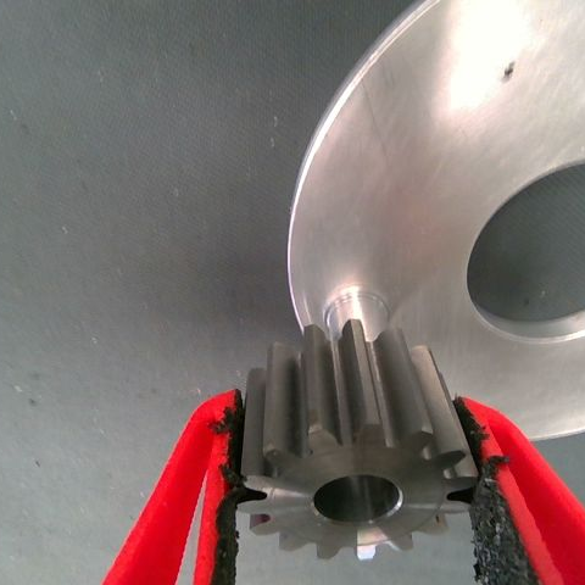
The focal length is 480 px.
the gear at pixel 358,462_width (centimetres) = 4
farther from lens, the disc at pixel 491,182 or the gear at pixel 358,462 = disc
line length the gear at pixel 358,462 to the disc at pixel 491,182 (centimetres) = 7
